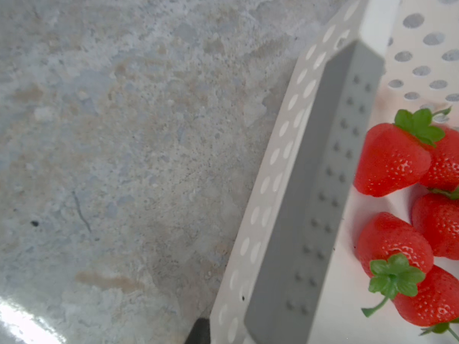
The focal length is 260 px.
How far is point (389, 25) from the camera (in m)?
0.072
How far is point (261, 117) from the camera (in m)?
0.153
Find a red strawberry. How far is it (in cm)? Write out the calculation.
Pixel: (453, 222)
Edge pixels: (444, 256), (454, 199)
Apparent span = √((454 − 444)² + (256 − 199)²) = 58 px
True span ≈ 3.4 cm
Distance from the camera = focal length × true span / apparent span = 260 × 3.4 / 58 = 15.2 cm
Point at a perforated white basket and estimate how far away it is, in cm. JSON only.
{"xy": [438, 13], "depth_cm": 11.2}
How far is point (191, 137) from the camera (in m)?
0.139
